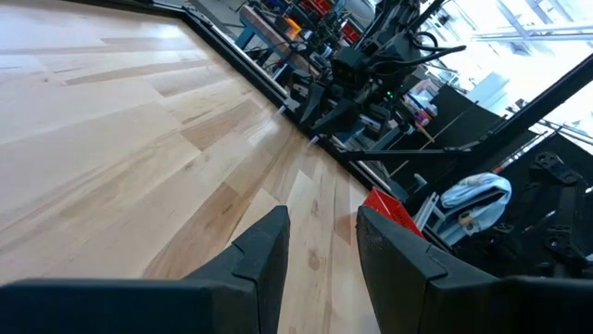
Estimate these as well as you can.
In this image, the depth of the spot at (276, 105) is roughly 0.73 m.
Judging by eye, the spot at (475, 94) is 4.42 m from the camera.
Judging by eye, the spot at (217, 102) is 0.51 m from the camera.
The spot at (166, 233) has a depth from the camera of 0.26 m.
